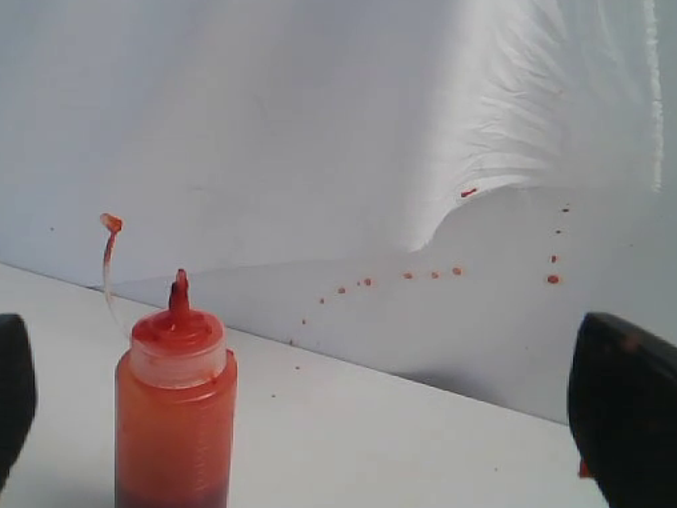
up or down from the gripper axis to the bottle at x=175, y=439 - Down
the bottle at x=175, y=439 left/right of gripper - Left
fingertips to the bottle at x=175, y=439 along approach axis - 0.197 m
